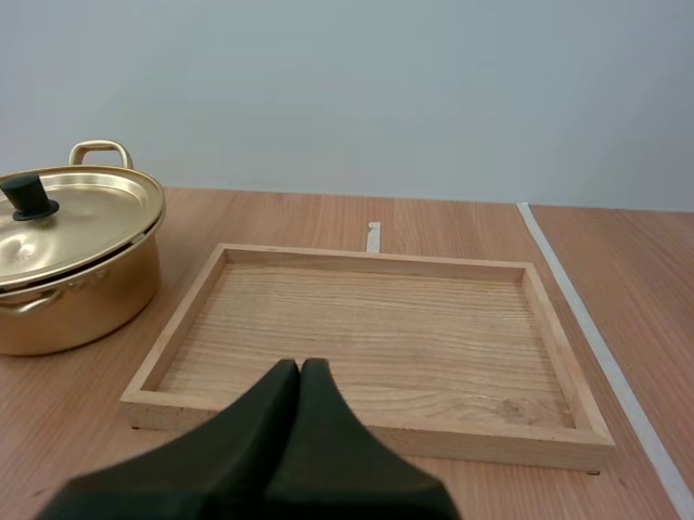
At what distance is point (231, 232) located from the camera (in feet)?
1.354

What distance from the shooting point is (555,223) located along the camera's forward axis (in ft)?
1.417

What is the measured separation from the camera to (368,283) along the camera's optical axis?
0.335 meters

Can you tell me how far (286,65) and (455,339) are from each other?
0.300 meters

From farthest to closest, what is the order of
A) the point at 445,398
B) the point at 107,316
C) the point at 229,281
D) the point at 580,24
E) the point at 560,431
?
the point at 580,24, the point at 229,281, the point at 107,316, the point at 445,398, the point at 560,431

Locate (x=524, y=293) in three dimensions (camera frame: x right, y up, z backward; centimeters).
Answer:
(13.6, -2.3, -32.7)

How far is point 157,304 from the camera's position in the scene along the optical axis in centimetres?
32.4

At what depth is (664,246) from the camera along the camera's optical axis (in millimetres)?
399

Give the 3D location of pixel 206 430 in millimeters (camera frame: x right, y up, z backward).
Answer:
(-24, -29, -71)

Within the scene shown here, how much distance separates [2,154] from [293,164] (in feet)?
1.129

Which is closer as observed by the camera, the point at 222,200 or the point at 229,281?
the point at 229,281

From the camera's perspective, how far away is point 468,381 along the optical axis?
10.18 inches

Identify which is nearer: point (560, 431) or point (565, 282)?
point (560, 431)

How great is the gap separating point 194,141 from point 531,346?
1.275ft

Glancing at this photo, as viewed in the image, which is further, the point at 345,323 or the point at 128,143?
the point at 128,143

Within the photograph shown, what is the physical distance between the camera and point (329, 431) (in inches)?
2.90

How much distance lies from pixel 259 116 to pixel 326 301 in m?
0.229

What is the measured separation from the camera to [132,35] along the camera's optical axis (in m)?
0.396

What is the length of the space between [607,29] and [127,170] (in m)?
0.429

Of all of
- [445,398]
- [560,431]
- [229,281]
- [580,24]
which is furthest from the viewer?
[580,24]

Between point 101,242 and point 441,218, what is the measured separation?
0.309 meters

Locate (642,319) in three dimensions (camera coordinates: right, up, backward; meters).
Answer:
(0.222, -0.042, -0.316)

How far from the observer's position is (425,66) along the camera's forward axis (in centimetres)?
39.1
